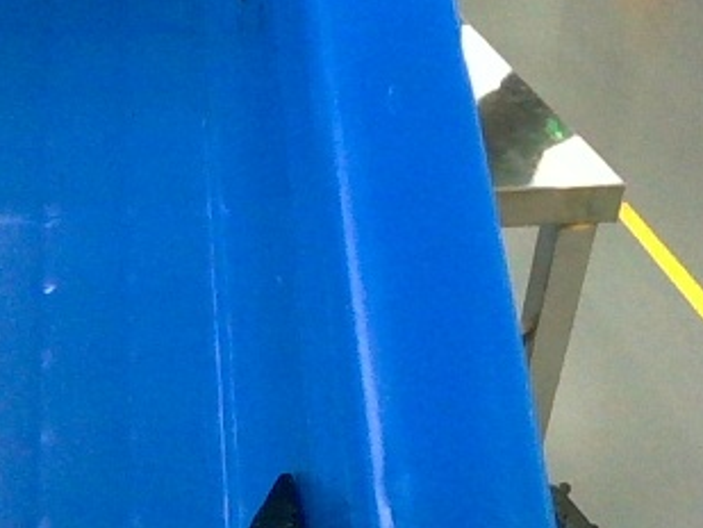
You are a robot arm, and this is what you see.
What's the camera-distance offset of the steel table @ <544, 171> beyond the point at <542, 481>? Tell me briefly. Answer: By about 831mm.
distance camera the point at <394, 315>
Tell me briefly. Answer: 78mm, roughly.
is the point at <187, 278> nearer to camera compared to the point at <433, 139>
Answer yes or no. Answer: No
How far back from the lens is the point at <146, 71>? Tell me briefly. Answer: Depth: 260mm.
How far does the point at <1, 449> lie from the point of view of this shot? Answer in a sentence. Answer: I'd estimate 215mm.
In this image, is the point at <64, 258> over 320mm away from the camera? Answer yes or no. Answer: No
